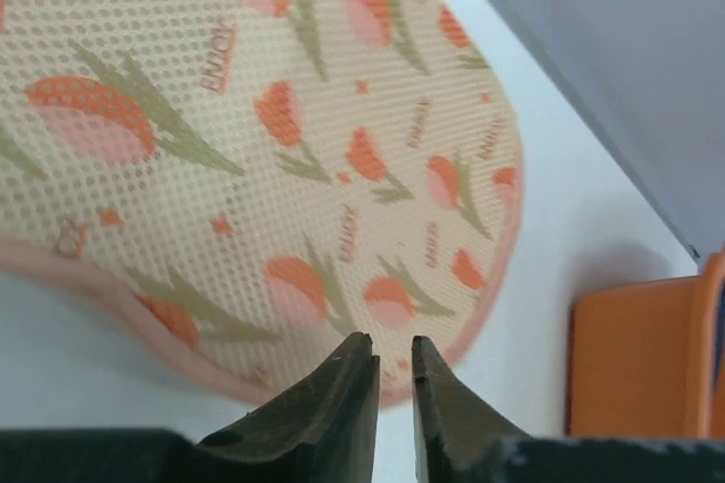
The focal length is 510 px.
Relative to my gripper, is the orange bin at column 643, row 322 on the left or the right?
The answer is right.

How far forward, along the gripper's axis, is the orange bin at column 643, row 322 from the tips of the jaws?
About 12.0 centimetres.

